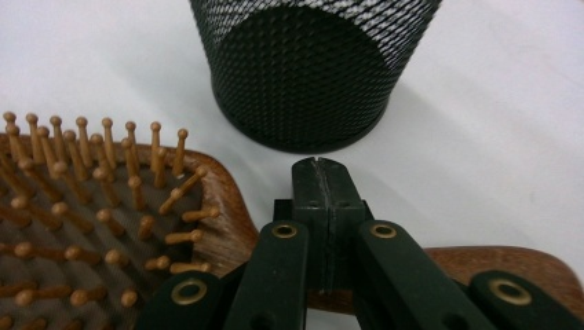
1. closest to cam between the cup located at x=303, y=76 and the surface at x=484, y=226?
cup located at x=303, y=76
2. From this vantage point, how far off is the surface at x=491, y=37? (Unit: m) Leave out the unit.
0.164
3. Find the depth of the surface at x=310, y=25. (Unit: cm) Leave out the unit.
7.6
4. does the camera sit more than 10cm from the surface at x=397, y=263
no
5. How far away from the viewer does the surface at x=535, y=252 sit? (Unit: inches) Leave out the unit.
3.7
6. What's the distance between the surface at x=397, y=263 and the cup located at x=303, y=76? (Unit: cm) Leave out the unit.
5.9
